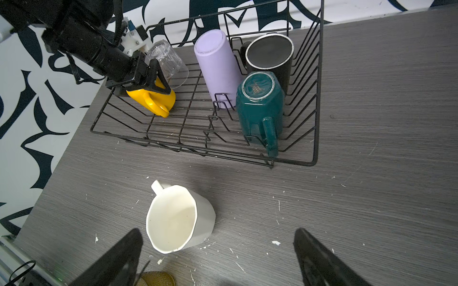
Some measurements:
Robot, is the yellow mug @ <158, 102> under 22 centimeters from your finger tips? Answer yes or no. Answer: no
Specify the displacement of the fingertips to the dark-green mug @ <260, 91>, resolved along the gripper's left-right, up-down and forward-back axes. Answer: Looks like 5.4 centimeters to the right, 4.9 centimeters up and 17.1 centimeters forward.
find the forward offset of the black dish rack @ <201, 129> from the fingertips along the approach axis Answer: Estimated 31.3 centimeters.
Lateral offset, tool tip to the black dish rack? Answer: It comes to 5.2 centimeters to the left.
how much left or right till im lined up with the white mug @ <180, 217> Answer: 7.7 centimeters to the left, approximately.
How much more must the gripper move forward for its fingers to be level with the white mug @ <180, 217>? Answer: Still 14.8 centimeters.
